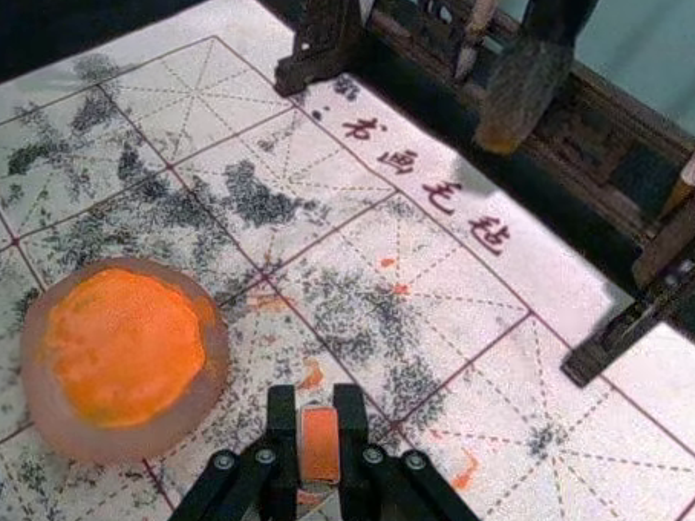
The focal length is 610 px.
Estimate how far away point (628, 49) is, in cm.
37.8
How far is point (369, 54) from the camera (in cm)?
43.5
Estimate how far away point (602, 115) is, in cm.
27.1
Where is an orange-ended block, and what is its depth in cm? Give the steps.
Position in the image: (317, 420)
Endpoints: (319, 408), (319, 480)
Size in pixels = 480 − 408 = 72 px
Actual size ≈ 1.7 cm
Distance = focal length × actual size / size in pixels = 610 × 1.7 / 72 = 14.4 cm
